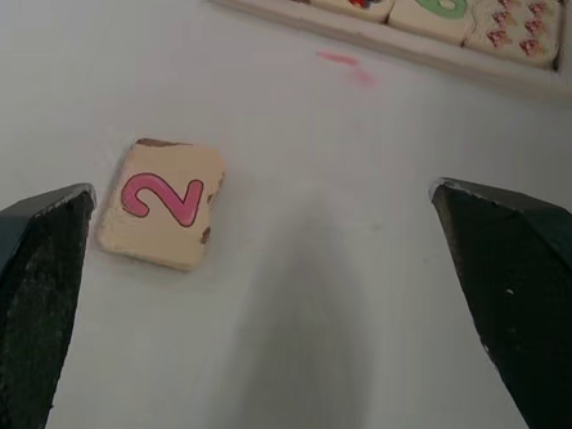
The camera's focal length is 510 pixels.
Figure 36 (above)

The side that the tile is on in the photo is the left.
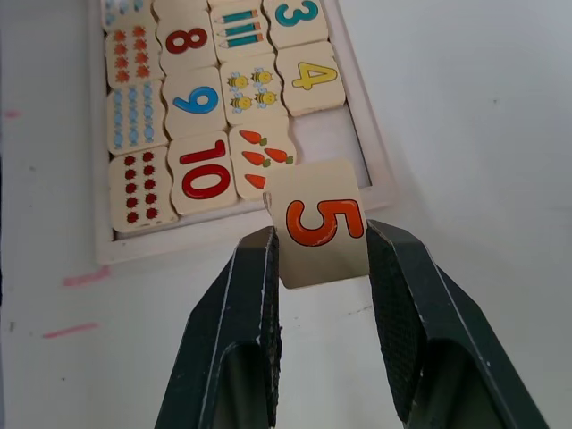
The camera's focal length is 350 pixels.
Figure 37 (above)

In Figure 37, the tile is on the left.
